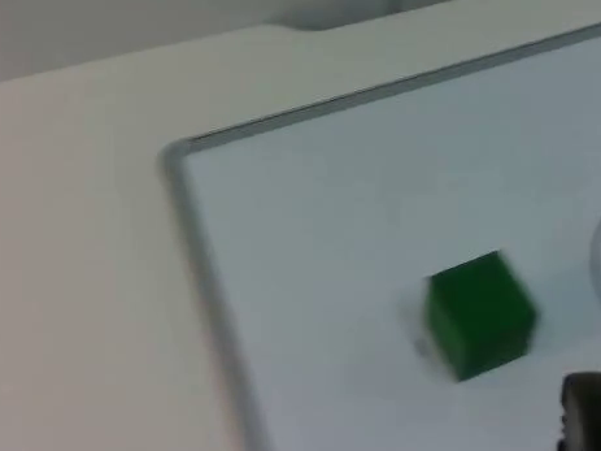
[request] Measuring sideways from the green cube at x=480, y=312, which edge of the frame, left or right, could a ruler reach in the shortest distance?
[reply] right
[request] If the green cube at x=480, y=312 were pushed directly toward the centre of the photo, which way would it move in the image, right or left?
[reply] left
